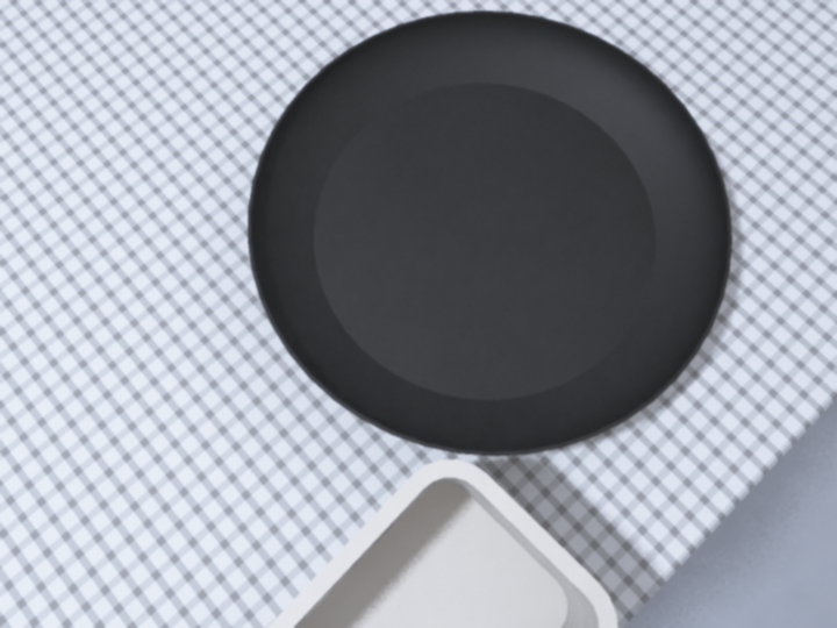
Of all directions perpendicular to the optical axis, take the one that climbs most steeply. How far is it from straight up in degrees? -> 73
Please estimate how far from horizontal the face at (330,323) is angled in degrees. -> 25
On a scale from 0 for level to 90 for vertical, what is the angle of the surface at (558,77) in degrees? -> 28
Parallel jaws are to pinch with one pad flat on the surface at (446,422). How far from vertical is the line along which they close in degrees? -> 32
